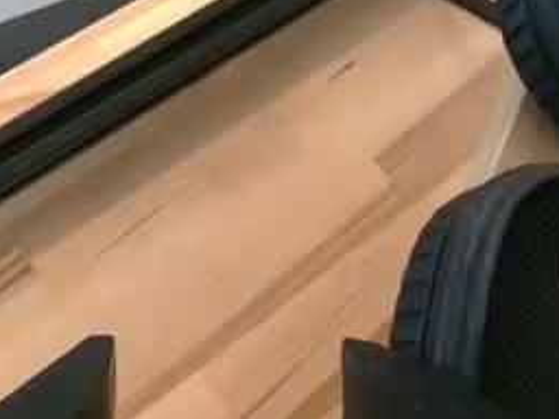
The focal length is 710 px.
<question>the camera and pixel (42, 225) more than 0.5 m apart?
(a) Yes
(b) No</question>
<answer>b</answer>
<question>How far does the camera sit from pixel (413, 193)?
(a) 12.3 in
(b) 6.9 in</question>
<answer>a</answer>
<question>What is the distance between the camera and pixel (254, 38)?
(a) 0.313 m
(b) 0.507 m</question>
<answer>a</answer>
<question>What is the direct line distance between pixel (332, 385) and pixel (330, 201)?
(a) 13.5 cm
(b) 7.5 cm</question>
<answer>b</answer>
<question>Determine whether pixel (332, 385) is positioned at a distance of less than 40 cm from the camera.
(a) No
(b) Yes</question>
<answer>b</answer>
